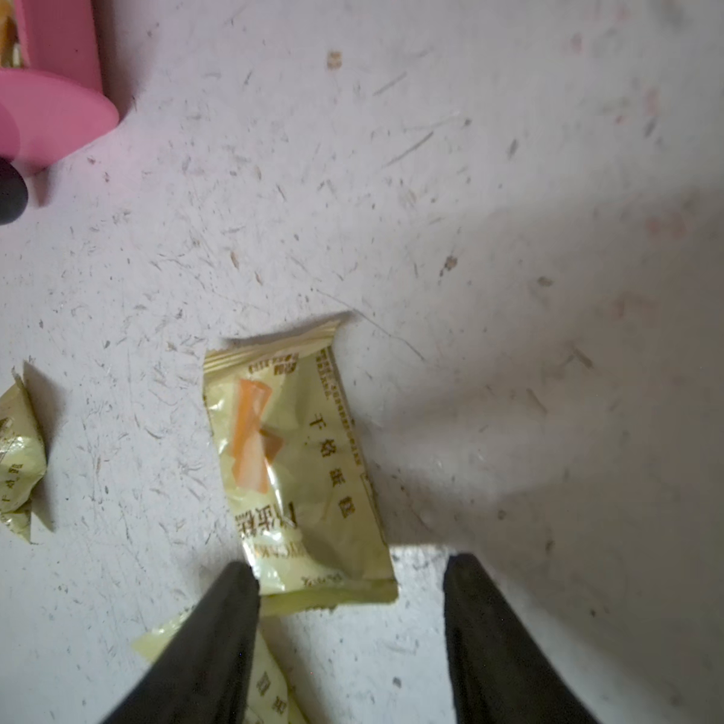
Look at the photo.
Query: narrower than 3 inches, the yellow cookie at (292, 463)? (yes/no)
Result: yes
